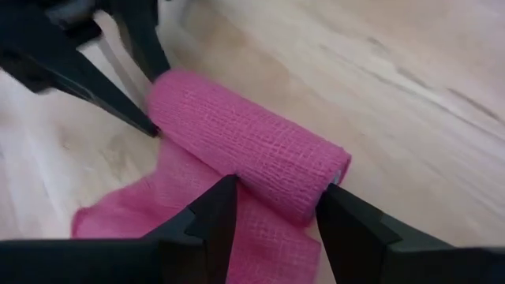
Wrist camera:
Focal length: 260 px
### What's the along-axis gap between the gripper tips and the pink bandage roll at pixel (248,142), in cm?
Around 0.5 cm forward.

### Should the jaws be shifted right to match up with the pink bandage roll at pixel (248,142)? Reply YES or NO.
NO

